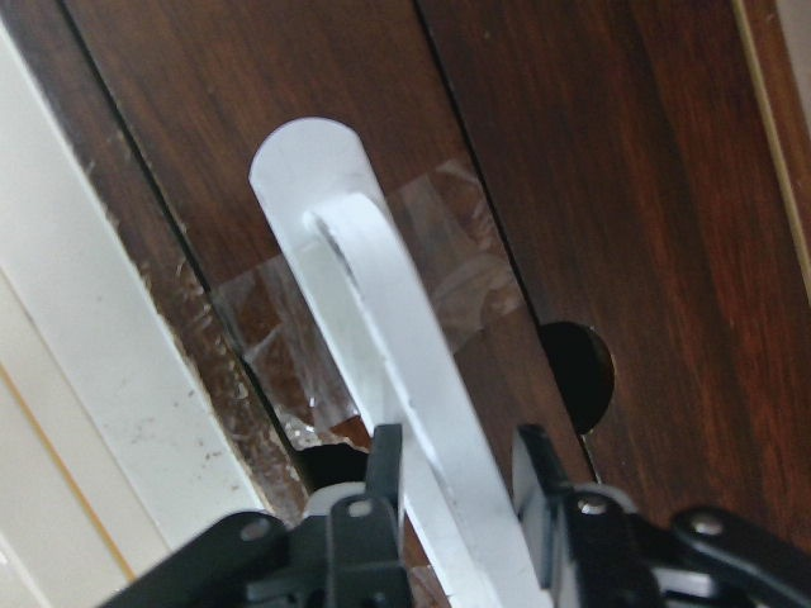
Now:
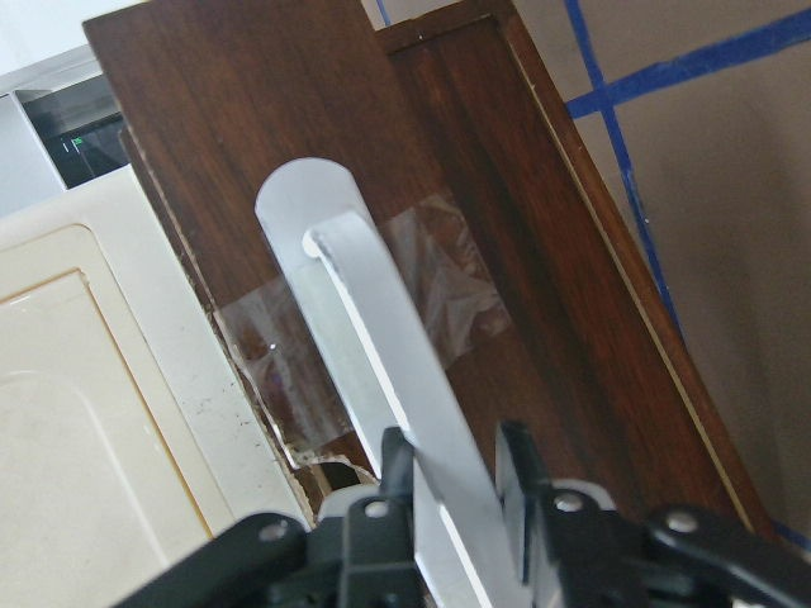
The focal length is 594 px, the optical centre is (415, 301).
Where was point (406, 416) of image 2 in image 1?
moved
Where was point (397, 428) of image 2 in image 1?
moved
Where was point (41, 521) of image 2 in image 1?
out of view
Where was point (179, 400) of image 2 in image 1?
[99, 422]
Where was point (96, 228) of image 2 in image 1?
out of view
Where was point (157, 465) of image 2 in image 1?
[66, 526]
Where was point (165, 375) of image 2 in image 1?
[71, 380]
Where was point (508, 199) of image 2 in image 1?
[655, 95]
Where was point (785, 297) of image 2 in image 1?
out of view
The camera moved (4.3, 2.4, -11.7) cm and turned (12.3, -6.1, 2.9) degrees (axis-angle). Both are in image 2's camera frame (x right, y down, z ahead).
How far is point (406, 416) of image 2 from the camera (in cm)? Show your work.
Match in image 1: it moved, so can't triangulate
Depth by eye ≈ 14.0 cm
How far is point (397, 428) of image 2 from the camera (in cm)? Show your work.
Match in image 1: it moved, so can't triangulate
Depth by eye ≈ 14.9 cm
